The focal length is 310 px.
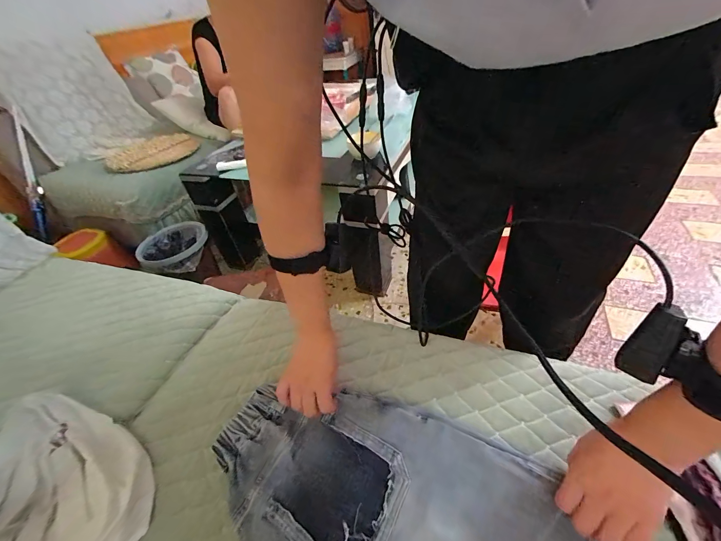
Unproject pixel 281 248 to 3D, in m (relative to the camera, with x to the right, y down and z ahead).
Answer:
(-0.092, -0.026, 0.362)

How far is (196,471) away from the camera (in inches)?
17.33

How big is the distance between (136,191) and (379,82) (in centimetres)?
113.2

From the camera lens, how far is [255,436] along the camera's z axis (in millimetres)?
427

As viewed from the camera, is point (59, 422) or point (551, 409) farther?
point (59, 422)

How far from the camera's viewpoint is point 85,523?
389 mm

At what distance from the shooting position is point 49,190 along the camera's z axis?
1173 mm

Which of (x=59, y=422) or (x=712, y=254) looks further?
(x=712, y=254)

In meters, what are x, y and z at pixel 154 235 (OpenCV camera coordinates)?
(-0.767, -0.128, 1.154)

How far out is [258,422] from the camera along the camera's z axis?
0.440m

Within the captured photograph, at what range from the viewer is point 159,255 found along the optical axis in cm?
115.9

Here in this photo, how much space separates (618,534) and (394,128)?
3.397 feet

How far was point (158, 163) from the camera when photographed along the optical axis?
1301 mm

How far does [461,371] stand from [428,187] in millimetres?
307

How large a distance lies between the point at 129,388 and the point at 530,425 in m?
0.671

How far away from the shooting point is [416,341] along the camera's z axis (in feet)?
1.814

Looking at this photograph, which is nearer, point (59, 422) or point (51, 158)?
point (59, 422)

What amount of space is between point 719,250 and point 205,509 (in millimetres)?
1910

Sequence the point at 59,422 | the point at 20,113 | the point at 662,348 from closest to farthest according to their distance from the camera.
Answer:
the point at 662,348
the point at 59,422
the point at 20,113

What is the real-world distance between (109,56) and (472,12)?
2.014 m

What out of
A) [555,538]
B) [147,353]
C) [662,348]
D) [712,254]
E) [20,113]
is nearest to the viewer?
[662,348]

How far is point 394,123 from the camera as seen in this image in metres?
1.021

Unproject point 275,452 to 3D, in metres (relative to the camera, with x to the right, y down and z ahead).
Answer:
(-0.112, 0.239, 0.407)
